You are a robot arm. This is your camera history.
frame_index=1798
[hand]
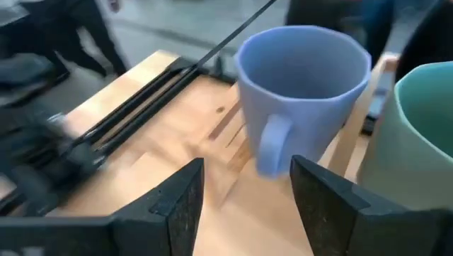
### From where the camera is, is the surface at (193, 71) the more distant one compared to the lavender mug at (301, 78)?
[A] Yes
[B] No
A

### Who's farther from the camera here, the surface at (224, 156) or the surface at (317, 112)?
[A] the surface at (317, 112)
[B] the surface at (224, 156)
B

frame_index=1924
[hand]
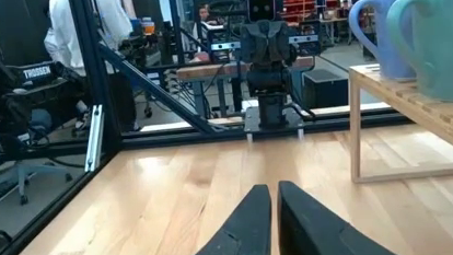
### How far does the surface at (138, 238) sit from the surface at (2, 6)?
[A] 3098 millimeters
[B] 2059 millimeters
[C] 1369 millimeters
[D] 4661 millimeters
A

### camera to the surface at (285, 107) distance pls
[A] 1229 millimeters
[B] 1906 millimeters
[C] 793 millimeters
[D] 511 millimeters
C

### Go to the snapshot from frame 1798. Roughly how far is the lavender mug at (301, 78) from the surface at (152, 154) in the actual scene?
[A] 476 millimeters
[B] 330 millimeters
B

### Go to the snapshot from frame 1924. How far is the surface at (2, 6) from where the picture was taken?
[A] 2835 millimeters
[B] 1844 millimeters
A

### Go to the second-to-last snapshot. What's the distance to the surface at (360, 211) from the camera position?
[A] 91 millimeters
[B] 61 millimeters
B

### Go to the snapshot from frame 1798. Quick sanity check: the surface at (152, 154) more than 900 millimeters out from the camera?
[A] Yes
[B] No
B

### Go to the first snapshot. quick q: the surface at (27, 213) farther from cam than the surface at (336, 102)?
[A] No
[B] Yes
B

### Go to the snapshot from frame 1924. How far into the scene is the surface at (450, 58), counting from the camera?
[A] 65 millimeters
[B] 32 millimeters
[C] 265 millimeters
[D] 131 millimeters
C

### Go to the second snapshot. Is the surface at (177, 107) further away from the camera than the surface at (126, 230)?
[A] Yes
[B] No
A

